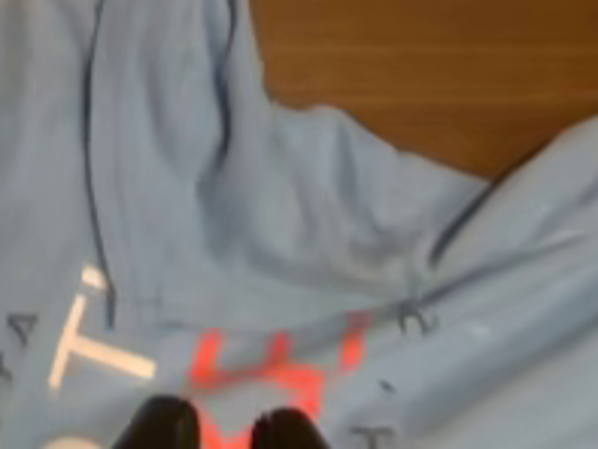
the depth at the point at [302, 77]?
14.7 in
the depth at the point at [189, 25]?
14.1 in
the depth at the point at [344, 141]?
14.6 in
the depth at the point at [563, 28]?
16.6 in
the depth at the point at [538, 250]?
15.2 in
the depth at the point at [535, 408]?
14.5 in
